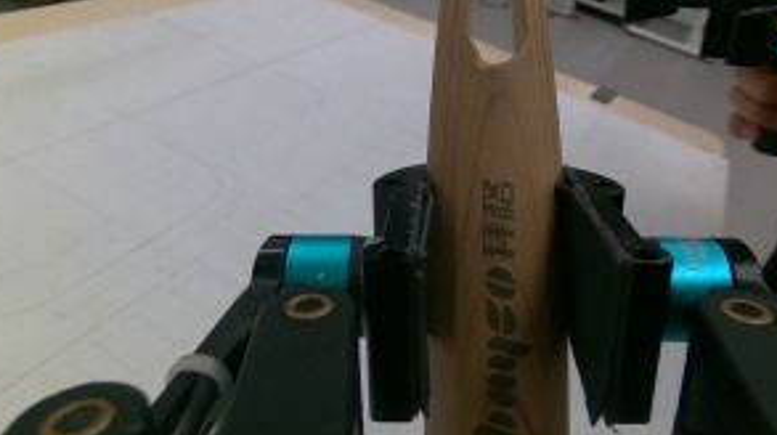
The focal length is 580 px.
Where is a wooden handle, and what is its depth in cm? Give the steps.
Location: (494, 136)
Edges: (433, 213), (552, 213)
Span in pixels = 552 - 433 = 119 px
Real span ≈ 1.8 cm
Distance from the camera = focal length * real span / span in pixels = 580 * 1.8 / 119 = 8.8 cm
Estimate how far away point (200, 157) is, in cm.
34.7
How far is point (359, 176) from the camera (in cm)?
36.7
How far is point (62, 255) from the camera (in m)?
0.262
